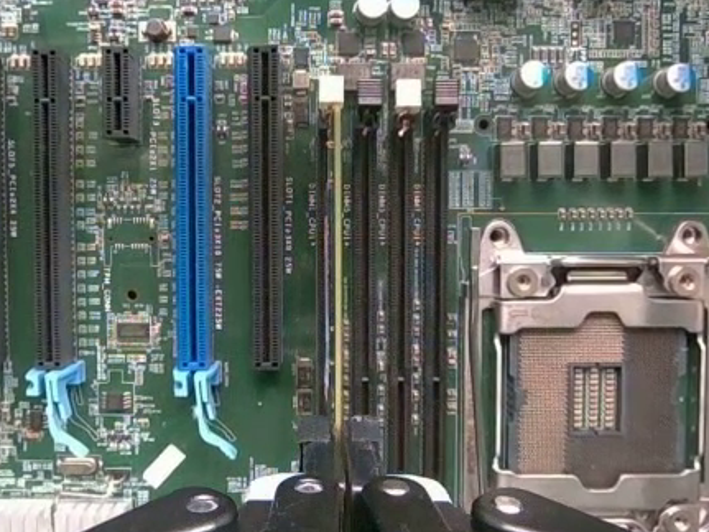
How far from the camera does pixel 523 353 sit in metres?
0.20

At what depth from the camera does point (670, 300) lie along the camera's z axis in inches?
7.70

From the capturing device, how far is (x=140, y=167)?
18.6 cm

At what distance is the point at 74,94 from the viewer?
184 mm

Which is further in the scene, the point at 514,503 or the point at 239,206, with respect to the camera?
the point at 239,206

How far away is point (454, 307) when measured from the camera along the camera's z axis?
0.639 feet

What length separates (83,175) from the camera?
0.19 m

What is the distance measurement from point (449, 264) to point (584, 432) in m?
0.06

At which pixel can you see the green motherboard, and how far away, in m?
[134,165], 0.186 m

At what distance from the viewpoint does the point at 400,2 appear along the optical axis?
180 mm

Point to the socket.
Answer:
[597, 389]

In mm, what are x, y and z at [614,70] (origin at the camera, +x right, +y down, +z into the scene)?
(74, -56, 187)

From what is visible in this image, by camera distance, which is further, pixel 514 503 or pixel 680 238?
pixel 680 238

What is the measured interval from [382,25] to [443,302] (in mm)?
83

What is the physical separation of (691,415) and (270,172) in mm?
144

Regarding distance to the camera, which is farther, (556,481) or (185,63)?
(556,481)

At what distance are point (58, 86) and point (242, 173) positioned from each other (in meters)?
0.06

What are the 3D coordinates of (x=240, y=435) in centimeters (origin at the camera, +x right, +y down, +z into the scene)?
(-3.4, 5.1, 19.4)

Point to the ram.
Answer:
(338,282)

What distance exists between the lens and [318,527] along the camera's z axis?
9.6 centimetres
